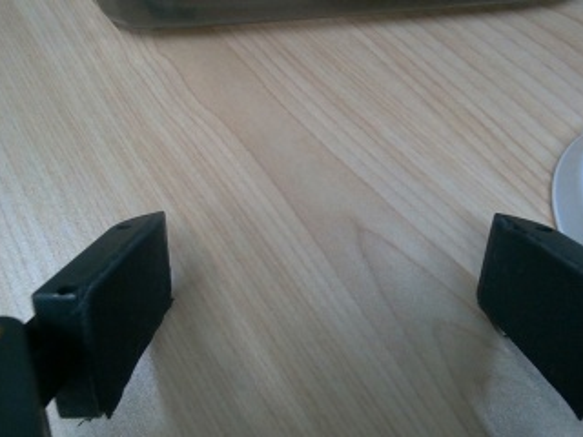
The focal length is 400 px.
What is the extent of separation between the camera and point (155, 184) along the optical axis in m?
0.117

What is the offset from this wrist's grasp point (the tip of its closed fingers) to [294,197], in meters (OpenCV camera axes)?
(-0.006, -0.012, 0.002)

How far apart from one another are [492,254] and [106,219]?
9.9 cm

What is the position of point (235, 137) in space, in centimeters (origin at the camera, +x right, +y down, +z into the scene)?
(-1.8, -2.6, 12.5)

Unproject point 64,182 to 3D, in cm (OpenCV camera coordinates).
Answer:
(-6.8, -1.1, 11.7)

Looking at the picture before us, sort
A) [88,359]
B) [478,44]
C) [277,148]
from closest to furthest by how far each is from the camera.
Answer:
[88,359] < [277,148] < [478,44]

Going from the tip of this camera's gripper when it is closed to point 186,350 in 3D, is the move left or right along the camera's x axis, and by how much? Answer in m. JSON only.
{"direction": "left", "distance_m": 0.032}

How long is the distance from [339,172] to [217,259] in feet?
0.145

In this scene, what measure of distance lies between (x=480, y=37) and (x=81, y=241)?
0.153 meters

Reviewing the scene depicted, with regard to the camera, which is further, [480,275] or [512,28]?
[512,28]

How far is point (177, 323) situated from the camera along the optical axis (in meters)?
0.098

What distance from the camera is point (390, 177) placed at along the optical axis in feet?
0.388

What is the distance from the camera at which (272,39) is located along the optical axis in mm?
147

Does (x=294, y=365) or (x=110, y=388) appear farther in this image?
(x=294, y=365)

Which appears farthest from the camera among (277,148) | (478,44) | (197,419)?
(478,44)

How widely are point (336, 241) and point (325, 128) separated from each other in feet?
0.130

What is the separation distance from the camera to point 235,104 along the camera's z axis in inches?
5.17

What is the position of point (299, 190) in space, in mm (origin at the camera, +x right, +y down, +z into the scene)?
(2, -8, 116)

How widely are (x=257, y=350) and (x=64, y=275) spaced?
48 mm

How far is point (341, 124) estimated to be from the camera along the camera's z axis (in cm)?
12.8

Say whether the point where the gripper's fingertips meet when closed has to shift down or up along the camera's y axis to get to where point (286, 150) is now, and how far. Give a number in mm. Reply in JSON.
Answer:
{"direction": "up", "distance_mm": 28}

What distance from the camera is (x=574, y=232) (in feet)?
0.346

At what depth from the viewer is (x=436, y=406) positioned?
3.52 inches

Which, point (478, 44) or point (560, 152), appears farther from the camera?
point (478, 44)

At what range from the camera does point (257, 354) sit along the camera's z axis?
3.71 inches

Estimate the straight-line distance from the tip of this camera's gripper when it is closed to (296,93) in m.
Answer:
0.053

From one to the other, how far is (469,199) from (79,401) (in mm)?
106
